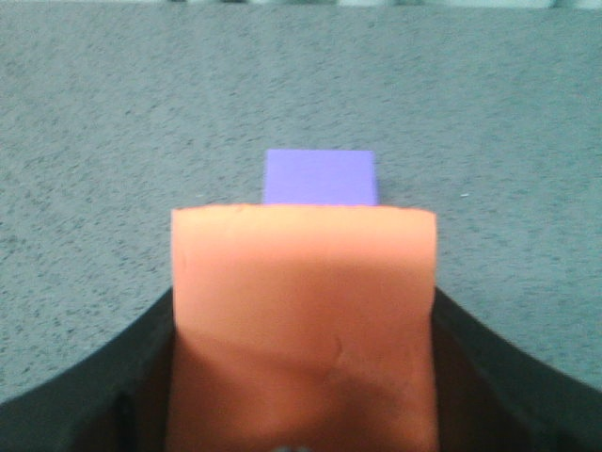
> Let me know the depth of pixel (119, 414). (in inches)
The camera is 2.8 inches from pixel (119, 414).
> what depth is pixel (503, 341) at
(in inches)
Close to 3.4 inches.
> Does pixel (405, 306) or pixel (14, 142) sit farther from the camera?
Pixel (14, 142).
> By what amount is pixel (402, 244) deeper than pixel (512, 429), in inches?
Estimated 1.2 inches.
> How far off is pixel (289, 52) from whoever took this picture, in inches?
Around 15.3 inches.
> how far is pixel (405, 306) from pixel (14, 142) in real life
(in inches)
It comes to 13.7 inches.
